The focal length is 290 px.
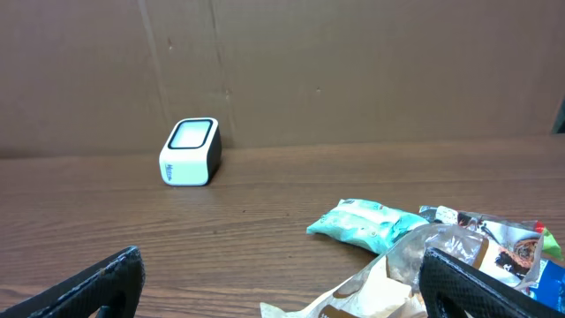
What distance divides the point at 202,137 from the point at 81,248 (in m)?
0.25

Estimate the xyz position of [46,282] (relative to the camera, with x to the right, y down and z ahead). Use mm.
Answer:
(-282, 150, 343)

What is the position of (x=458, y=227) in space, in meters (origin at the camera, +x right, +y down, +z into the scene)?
(0.133, 0.052, 0.212)

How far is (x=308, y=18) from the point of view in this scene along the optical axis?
0.55 meters

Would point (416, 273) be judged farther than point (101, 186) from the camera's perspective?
No

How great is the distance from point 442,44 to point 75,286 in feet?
2.12

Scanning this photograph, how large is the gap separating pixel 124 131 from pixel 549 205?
2.645ft

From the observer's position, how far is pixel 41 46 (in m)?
0.62

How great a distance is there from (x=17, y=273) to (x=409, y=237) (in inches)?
18.25

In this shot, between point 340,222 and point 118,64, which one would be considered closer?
point 340,222

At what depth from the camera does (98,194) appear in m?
0.52

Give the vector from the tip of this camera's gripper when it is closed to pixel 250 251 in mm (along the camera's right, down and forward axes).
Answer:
(-37, 82, 264)

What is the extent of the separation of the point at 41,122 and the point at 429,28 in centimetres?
89.4

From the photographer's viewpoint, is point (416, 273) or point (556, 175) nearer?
point (416, 273)

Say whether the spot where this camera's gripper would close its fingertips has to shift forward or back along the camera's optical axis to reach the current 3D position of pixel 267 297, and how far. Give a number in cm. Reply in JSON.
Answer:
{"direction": "forward", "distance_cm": 20.2}

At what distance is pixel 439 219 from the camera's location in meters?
0.30

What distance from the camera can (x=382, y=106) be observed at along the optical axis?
60.2 cm

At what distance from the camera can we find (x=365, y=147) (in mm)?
599

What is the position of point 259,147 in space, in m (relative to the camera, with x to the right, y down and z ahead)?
(-0.047, -0.022, 0.651)

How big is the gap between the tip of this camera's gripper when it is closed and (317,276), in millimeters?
245

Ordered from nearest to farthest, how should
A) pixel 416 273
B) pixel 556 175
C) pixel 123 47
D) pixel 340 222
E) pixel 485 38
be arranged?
pixel 416 273, pixel 340 222, pixel 556 175, pixel 485 38, pixel 123 47

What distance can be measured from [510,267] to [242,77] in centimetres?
53.7

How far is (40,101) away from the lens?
672 mm

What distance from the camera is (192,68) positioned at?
608mm

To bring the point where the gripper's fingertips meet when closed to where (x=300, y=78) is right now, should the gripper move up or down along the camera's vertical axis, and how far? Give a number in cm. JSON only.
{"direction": "up", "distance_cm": 20.0}

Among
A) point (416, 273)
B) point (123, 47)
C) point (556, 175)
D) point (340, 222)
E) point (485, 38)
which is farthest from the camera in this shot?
point (123, 47)

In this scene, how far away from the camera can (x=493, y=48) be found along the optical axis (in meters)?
0.54
